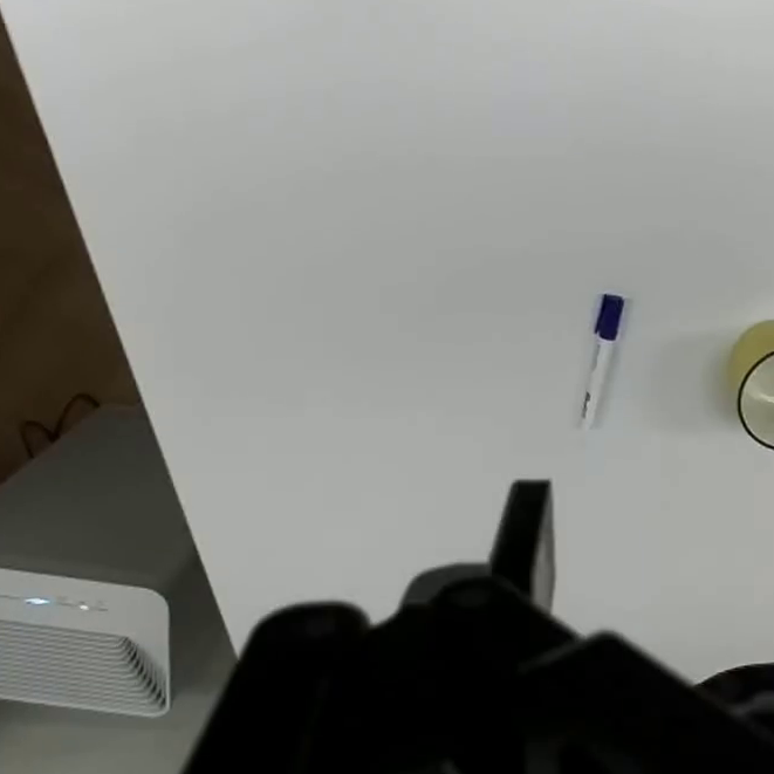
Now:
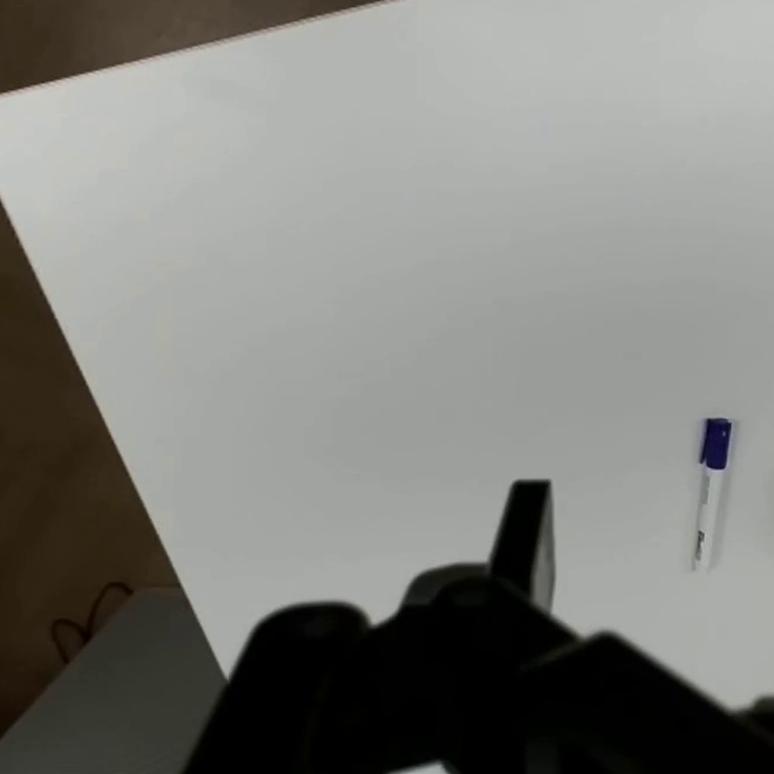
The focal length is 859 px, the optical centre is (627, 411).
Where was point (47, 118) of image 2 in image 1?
out of view
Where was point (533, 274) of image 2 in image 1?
[463, 142]
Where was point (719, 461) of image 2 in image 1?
[610, 333]
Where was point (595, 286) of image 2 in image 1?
[516, 160]
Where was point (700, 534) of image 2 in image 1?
[587, 395]
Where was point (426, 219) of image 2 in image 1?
[373, 78]
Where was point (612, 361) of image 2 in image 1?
[526, 230]
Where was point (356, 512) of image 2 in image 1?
[289, 332]
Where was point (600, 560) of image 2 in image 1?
[498, 406]
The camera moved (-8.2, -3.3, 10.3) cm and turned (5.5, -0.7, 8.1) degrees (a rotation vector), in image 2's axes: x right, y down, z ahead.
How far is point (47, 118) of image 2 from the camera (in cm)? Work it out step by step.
Same point in image 1: out of view, so can't triangulate
Depth ≈ 55.9 cm
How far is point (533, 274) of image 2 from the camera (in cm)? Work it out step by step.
Same point in image 1: (463, 142)
Lens distortion: small
Without the rotation = (463, 142) rotated by (-5.5, 0.7, -8.1) degrees = (448, 255)
Disparity in x = 448 - 533 = -85 px
Pixels from centre = 448 - 627 = -179 px
Depth = (focal length * move right - pixels from centre * move ahead) / disparity = (859 * (-8.2) - (-179) * 10.3) / (-85) = (-7043.8 - (-1843.7)) / (-85) = -5200.1 / (-85) = 61.2 cm
